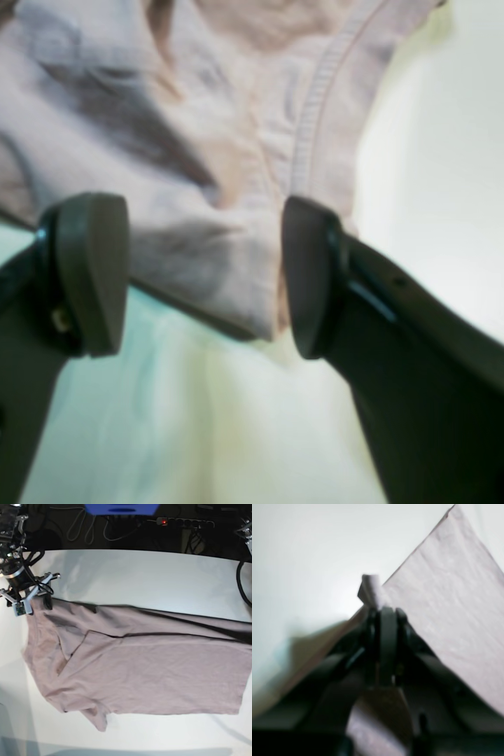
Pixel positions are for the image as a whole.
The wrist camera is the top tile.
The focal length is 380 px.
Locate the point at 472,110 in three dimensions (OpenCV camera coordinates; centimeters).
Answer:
(10.2, -6.6, 19.2)

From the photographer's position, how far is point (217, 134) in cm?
14.2

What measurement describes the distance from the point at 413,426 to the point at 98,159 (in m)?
0.133

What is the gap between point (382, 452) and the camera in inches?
3.16

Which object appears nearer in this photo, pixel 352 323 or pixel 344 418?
pixel 352 323

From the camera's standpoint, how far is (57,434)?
0.134m

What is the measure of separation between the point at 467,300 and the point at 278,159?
9.9cm

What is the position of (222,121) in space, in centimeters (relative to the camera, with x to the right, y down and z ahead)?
(-1.1, -4.9, 14.5)

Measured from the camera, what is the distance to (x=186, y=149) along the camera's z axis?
137mm

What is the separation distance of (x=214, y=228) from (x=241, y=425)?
0.076 metres

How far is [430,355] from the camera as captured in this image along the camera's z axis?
2.58 inches

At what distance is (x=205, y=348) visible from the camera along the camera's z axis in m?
0.149

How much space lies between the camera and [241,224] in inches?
5.76

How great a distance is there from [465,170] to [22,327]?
18.8 cm

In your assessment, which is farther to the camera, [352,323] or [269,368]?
[269,368]

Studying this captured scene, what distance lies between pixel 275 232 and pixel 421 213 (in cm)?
7.0

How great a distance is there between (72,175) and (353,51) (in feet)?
0.456

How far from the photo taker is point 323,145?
0.566 feet

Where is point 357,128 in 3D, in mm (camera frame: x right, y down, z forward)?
(46, -55, 177)

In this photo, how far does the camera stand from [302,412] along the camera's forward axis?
15.3cm
